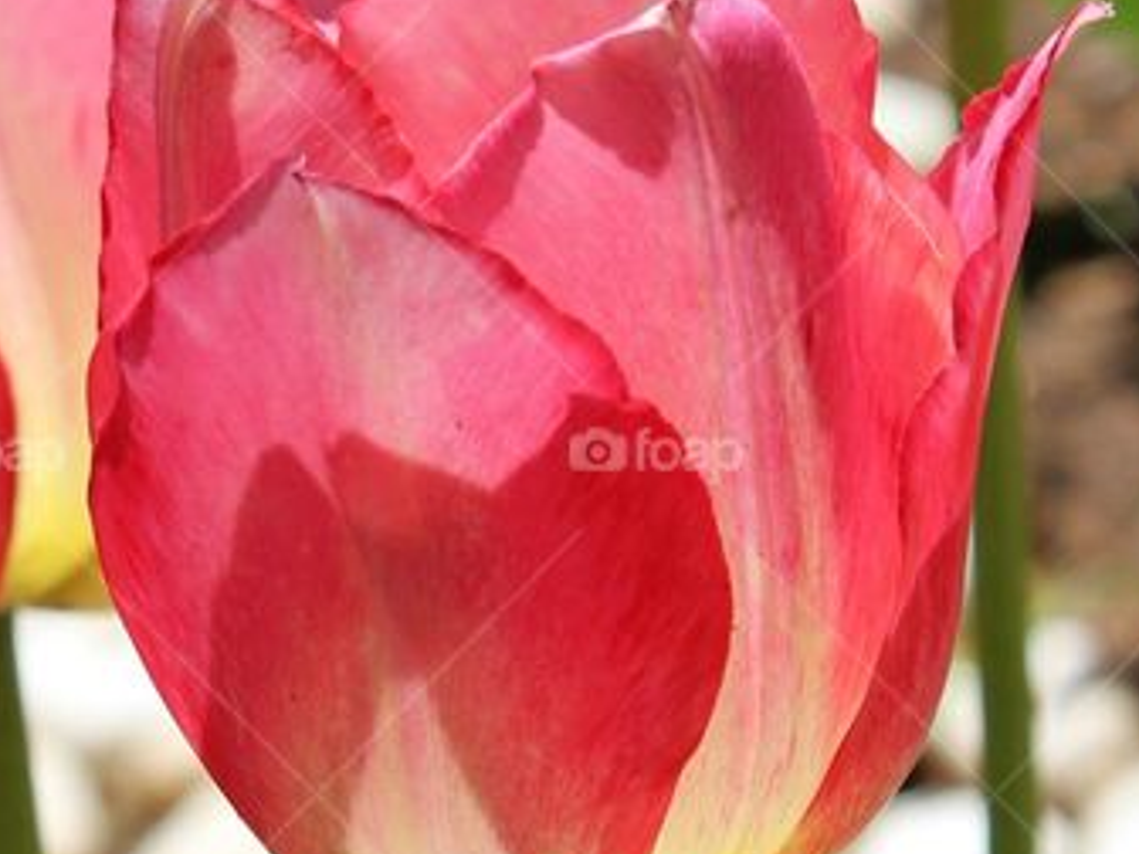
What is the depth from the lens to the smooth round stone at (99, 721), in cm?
120.8
